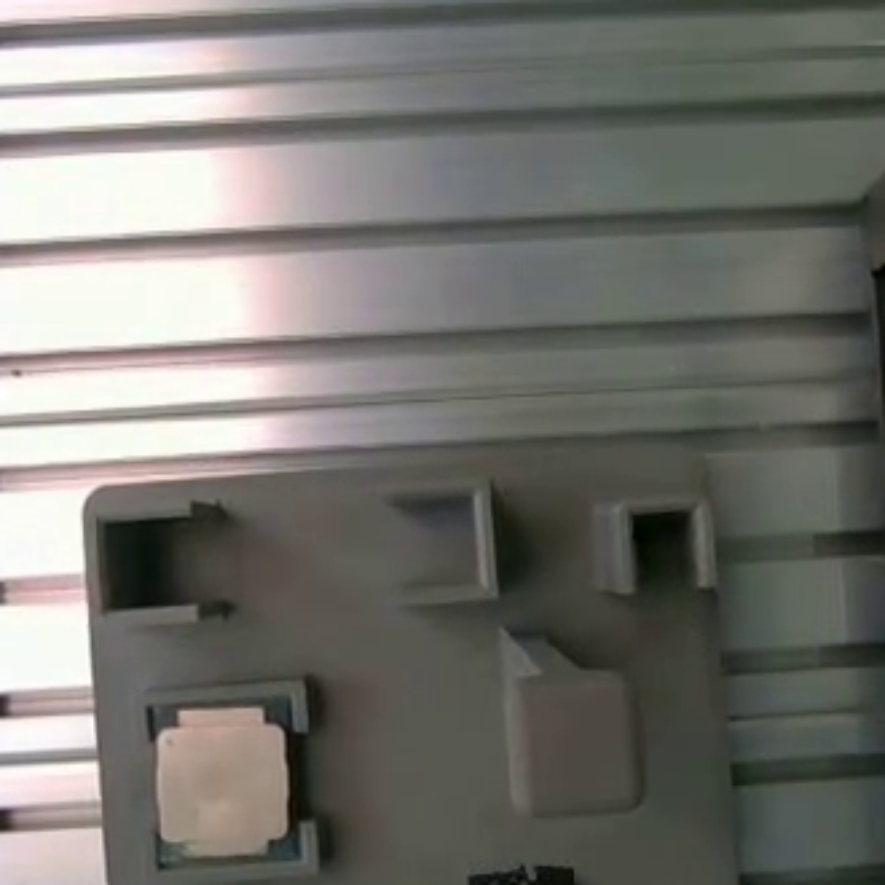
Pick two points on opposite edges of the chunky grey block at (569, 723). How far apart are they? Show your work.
Physical size ~ 2.9 cm
Opposite edges: (504, 727), (635, 719)
Apparent size = sqrt((635 - 504)**2 + (727 - 719)**2) = 131 px
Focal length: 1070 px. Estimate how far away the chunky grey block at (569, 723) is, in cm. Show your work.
Depth = focal length * physical size / apparent size = 1070 * 2.9 / 131 = 23.7 cm
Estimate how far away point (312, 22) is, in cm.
38.3
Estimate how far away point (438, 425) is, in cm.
37.9
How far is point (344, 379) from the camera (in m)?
0.379
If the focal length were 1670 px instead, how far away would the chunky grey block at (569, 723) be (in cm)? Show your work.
Depth = focal length * physical size / apparent size = 1670 * 2.9 / 131 = 37.0 cm
